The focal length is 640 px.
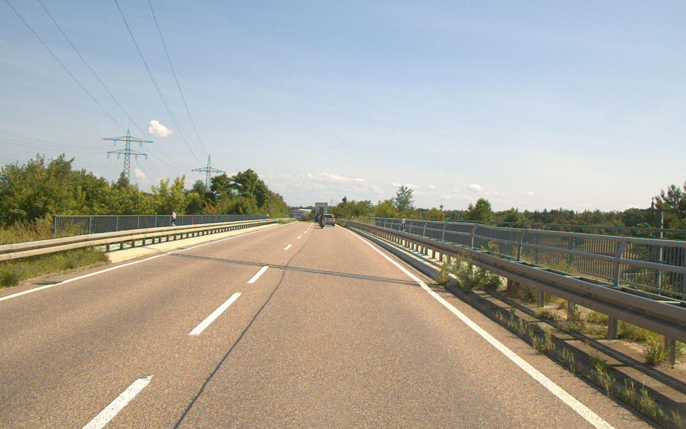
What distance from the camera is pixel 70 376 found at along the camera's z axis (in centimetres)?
620

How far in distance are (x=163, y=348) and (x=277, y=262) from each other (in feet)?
40.2

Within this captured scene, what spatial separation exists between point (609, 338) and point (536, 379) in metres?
2.12

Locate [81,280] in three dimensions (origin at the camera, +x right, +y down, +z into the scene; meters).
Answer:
(-5.94, 1.42, 14.55)

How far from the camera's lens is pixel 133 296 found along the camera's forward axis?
12.1m

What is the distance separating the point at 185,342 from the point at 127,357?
37.3 inches

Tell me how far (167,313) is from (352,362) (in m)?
4.31

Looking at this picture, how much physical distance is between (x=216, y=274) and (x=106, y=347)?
8.85 meters

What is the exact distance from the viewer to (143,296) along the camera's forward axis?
1205 cm

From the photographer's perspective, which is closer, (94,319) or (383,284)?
(94,319)

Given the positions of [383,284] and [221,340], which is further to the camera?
[383,284]

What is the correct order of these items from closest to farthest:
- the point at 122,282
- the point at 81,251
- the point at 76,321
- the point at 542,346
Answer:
the point at 542,346
the point at 76,321
the point at 122,282
the point at 81,251

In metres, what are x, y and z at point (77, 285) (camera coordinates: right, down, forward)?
(-5.62, 1.43, 13.59)

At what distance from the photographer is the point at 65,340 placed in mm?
7866

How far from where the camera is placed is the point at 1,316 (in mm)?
9555

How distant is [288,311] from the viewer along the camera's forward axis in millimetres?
10334

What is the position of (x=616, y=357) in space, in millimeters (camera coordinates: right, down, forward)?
(2952, 1467, 6875)

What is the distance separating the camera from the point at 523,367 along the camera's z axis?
21.9 feet

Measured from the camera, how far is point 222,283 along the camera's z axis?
14.3 metres

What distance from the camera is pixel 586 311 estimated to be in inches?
358

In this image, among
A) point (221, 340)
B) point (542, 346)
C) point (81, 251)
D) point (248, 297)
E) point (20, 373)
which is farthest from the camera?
point (81, 251)

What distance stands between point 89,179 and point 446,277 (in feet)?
166

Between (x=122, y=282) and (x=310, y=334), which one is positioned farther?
(x=122, y=282)
